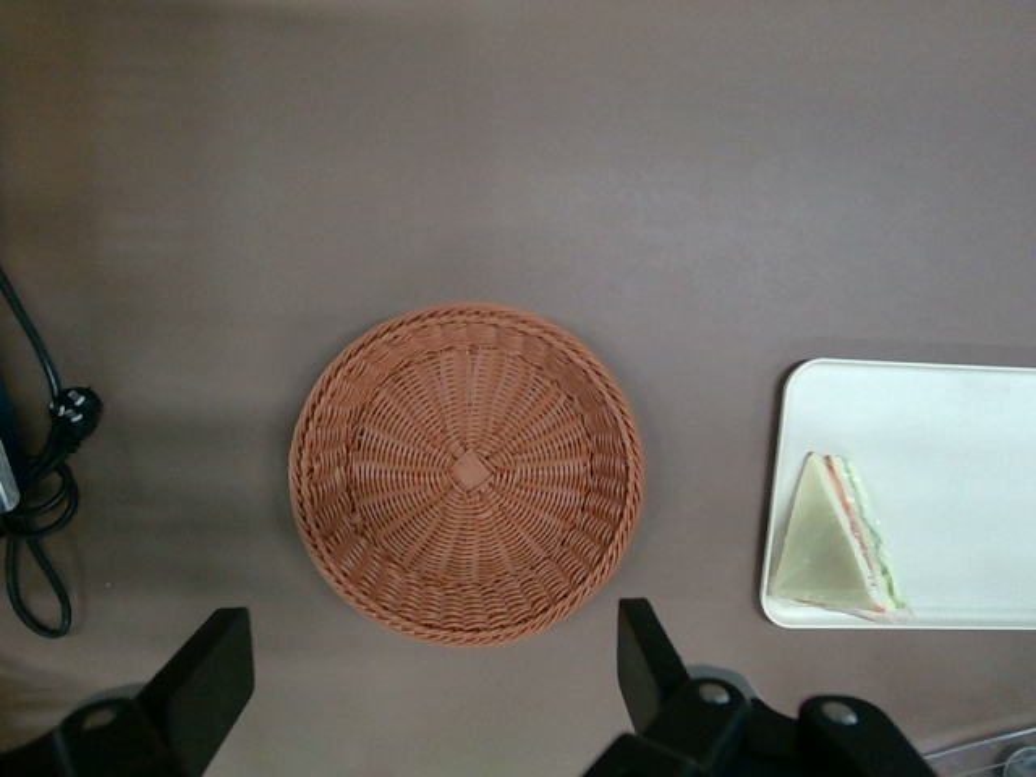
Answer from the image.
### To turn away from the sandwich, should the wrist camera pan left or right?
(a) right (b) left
(b)

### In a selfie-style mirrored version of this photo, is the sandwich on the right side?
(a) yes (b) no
(b)

